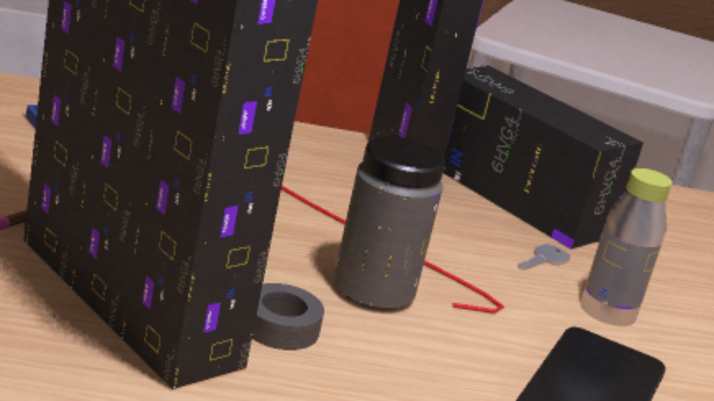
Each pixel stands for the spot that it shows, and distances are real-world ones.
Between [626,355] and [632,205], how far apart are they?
0.110 m

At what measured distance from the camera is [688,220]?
117.7 cm

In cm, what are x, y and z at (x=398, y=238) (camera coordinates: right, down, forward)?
(2.9, 2.6, 87.5)

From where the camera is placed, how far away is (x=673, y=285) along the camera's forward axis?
1044mm

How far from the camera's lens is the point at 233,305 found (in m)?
0.766

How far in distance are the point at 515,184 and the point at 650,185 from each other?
0.195 metres

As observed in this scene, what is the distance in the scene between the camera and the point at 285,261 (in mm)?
944

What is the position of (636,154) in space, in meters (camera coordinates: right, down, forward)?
(0.235, -0.039, 1.068)

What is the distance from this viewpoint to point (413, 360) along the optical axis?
0.854 m

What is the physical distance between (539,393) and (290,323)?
0.171 metres

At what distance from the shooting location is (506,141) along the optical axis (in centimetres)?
109.7

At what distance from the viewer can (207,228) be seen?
2.363 ft

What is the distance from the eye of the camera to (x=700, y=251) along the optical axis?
111.8 cm

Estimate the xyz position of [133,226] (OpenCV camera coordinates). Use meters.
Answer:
(-0.140, 0.017, 0.770)

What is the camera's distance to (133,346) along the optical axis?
791 millimetres
